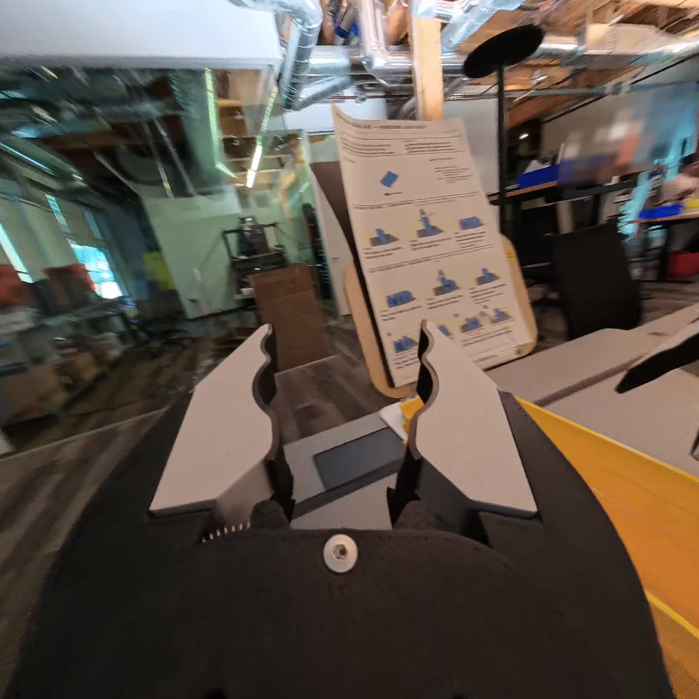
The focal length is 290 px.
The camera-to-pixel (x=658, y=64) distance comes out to 15 feet.
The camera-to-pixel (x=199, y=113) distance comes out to 11 feet.
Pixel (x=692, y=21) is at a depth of 13 feet.
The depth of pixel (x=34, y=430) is 9 feet.
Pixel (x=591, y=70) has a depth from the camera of 16 feet.
